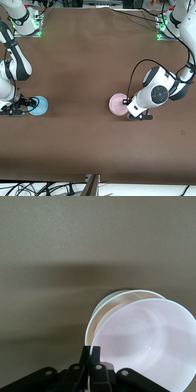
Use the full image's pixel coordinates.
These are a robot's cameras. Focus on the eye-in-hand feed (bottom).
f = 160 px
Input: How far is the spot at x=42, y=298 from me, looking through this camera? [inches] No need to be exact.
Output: 8 in.
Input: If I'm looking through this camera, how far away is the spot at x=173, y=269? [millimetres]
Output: 213 mm.
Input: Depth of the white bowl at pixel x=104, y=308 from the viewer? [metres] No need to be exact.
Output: 0.20 m.
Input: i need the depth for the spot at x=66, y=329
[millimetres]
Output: 222 mm.
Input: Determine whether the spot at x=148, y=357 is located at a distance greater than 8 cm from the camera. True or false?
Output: True.
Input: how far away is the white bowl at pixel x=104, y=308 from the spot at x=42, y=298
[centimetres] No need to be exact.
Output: 8 cm.
